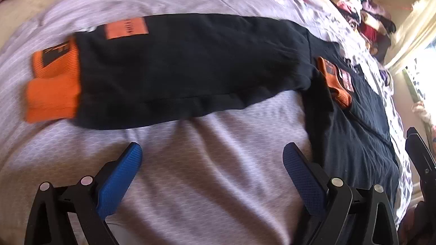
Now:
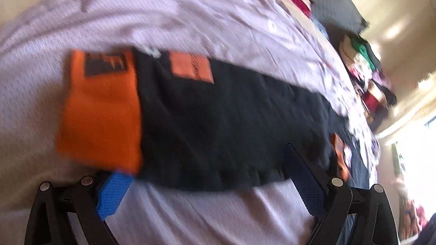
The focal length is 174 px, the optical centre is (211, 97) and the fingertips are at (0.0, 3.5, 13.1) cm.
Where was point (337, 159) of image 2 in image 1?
[326, 81]
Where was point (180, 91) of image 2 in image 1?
[115, 48]
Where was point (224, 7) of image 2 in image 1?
out of view
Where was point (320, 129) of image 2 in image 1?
[294, 52]
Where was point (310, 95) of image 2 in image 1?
[274, 22]
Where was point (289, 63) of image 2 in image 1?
[246, 2]
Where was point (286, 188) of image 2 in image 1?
[249, 116]
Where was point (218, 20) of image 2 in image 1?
out of view
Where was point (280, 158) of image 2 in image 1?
[233, 84]
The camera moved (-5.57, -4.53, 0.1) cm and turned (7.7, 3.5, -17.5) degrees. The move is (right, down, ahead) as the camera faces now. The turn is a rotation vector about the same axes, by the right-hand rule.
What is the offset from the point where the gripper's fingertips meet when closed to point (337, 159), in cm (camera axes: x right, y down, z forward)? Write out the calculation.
In image 1: (326, 81)
Lens distortion: too large to triangulate
Estimated depth ≈ 19.9 cm
Right of the camera ≈ 19.1 cm
Down from the camera ≈ 9.4 cm
From the fingertips = (right, down, depth) - fingertips = (19.1, 9.4, 19.9) - (0.0, 3.5, 13.1) = (19.1, 5.9, 6.8) cm
Between the fingers? no
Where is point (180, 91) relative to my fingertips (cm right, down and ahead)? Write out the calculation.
In image 1: (115, 48)
Lens distortion: too large to triangulate
Estimated depth ≈ 13.2 cm
Right of the camera = (x - centre x) * depth / focal length = (180 - 211) * 13.2 / 174 = -2.4 cm
Down from the camera = (y - centre y) * depth / focal length = (91 - 97) * 13.2 / 174 = -0.5 cm
From the fingertips = (right, down, depth) - fingertips = (-2.4, -0.5, 13.2) - (0.0, 3.5, 13.1) = (-2.4, -4.0, 0.1) cm
Between the fingers? no
